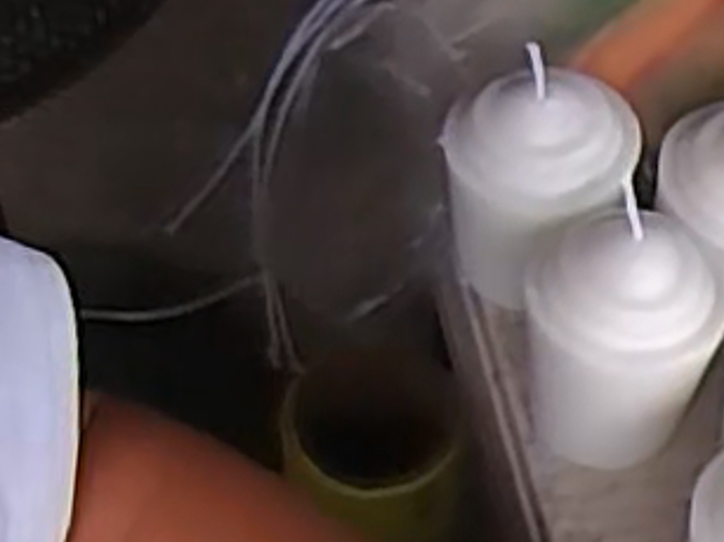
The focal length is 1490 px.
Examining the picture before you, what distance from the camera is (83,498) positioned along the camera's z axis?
0.38 m

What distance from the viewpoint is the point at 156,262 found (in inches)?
56.09

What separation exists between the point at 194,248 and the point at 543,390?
3.318 ft

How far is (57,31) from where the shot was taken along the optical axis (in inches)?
31.21

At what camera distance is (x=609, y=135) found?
43.6 centimetres

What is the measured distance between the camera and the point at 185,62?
1.65m

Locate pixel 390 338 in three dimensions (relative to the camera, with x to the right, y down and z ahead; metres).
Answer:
(0.016, 0.037, 0.833)

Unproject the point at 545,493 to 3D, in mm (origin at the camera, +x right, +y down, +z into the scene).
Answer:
(54, 66, 440)

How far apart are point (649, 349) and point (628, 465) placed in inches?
2.32

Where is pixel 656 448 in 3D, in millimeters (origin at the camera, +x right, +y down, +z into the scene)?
(89, 54, 447)

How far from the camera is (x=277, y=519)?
15.12 inches

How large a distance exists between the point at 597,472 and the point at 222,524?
0.12 m

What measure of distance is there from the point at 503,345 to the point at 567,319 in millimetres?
76

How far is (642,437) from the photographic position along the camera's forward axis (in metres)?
0.44

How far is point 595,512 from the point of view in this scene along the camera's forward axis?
17.18 inches

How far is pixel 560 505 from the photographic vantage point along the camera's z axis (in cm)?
43.8
